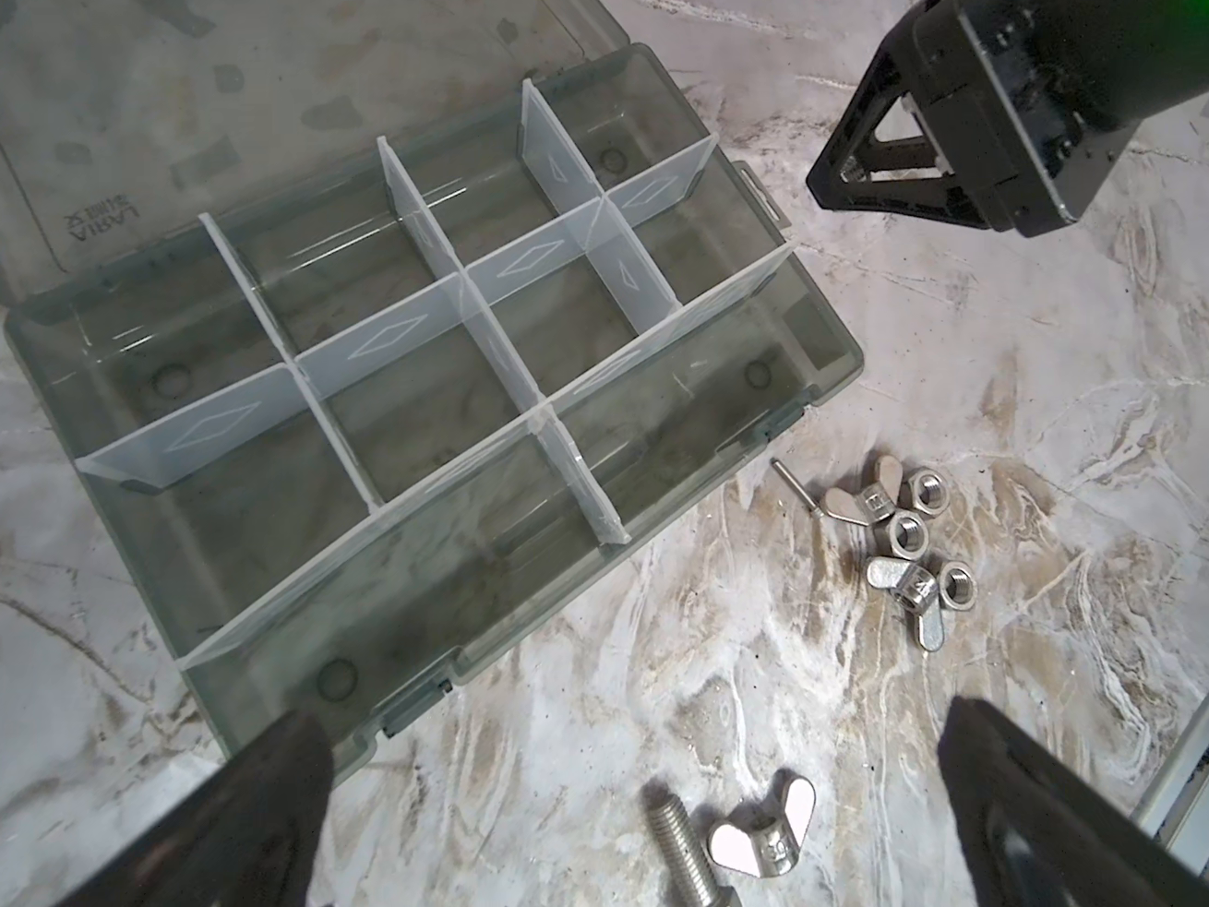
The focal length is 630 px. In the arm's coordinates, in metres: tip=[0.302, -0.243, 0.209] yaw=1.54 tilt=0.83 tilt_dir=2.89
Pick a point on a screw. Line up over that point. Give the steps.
Screw: at (687, 854)
Where the gripper would land: (533, 666)
Gap right in the image ≈ 0.065 m
Gap up in the image ≈ -0.068 m
Image right, in the arm's axes = (cos(yaw), sin(yaw)) = (cos(1.54), sin(1.54)) = (0.031, 1.000)
Image up, in the arm's axes = (-sin(yaw), cos(yaw)) = (-1.000, 0.031)
Move = gap right · image right + gap up · image up = 0.065 · (0.031, 1.000) + (-0.068) · (-1.000, 0.031) = (0.070, 0.063) m
Target = tip + move = (0.302, -0.243) + (0.070, 0.063) = (0.372, -0.180) m
Distance to move = √(0.070² + 0.063²) = 0.094 m
Lined up already (within 0.02 m)? 0.094 ≥ 0.02, so no
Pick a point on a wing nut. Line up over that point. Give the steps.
Wing nut: at (763, 839)
Where the gripper would land: (533, 666)
Gap right in the image ≈ 0.100 m
Gap up in the image ≈ -0.065 m
Image right, in the arm's axes = (cos(yaw), sin(yaw)) = (cos(1.54), sin(1.54)) = (0.031, 1.000)
Image up, in the arm's axes = (-sin(yaw), cos(yaw)) = (-1.000, 0.031)
Move = gap right · image right + gap up · image up = 0.100 · (0.031, 1.000) + (-0.065) · (-1.000, 0.031) = (0.068, 0.098) m
Target = tip + move = (0.302, -0.243) + (0.068, 0.098) = (0.370, -0.145) m
Distance to move = √(0.068² + 0.098²) = 0.119 m
Lined up already (within 0.02 m)? 0.119 ≥ 0.02, so no
